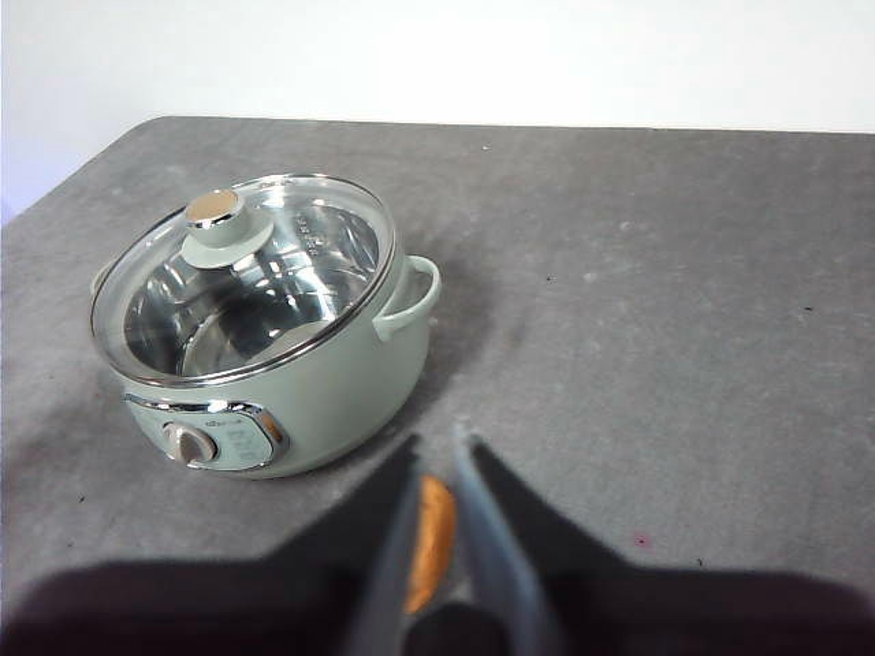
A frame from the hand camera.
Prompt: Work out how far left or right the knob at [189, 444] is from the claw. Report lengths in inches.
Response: left: 7.1 in

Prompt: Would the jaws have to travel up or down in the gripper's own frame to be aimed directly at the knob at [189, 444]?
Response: down

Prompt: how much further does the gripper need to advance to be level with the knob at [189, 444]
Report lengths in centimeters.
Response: 25.6 cm

